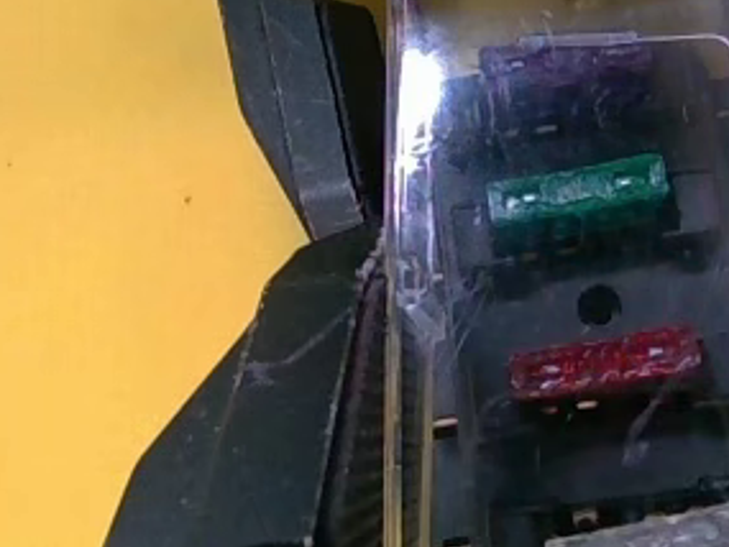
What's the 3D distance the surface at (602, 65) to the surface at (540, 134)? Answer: approx 0.009 m
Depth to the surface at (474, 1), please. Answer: Close to 0.099 m.
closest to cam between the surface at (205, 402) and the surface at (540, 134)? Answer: The surface at (205, 402) sits closer.
